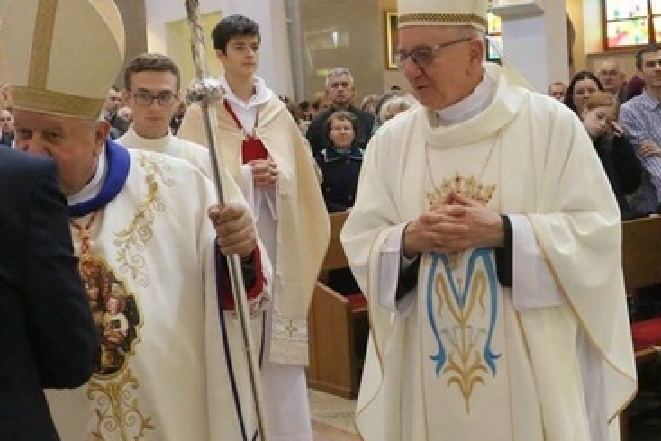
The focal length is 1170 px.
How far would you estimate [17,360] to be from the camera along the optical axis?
6.18ft

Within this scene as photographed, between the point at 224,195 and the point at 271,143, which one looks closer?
the point at 224,195

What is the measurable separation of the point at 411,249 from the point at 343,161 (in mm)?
4043

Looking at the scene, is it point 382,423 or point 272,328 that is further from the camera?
point 272,328

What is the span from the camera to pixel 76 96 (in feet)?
8.25

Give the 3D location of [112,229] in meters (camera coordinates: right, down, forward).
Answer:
(-0.48, 0.02, 2.60)

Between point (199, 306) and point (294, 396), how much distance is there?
2209 mm

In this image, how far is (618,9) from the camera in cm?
1995

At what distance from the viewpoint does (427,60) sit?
9.84 ft

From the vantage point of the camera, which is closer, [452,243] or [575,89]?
[452,243]

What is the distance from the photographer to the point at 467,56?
9.86 ft

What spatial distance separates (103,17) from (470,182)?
3.31 feet

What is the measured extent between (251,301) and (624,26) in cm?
1824

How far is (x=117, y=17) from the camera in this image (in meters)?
2.68

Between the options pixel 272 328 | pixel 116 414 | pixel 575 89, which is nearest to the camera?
pixel 116 414

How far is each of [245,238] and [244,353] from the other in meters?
0.29

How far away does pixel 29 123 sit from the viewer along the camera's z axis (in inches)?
99.7

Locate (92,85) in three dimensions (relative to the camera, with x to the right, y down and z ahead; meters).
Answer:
(-0.51, -0.29, 2.53)

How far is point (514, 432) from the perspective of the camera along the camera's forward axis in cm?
283

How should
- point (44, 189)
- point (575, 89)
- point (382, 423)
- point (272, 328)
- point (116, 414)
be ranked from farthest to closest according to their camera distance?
1. point (575, 89)
2. point (272, 328)
3. point (382, 423)
4. point (116, 414)
5. point (44, 189)

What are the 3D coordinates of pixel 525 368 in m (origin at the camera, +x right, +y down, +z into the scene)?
(0.48, 0.36, 2.85)

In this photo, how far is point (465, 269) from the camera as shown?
116 inches

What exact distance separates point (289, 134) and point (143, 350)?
2.57 m
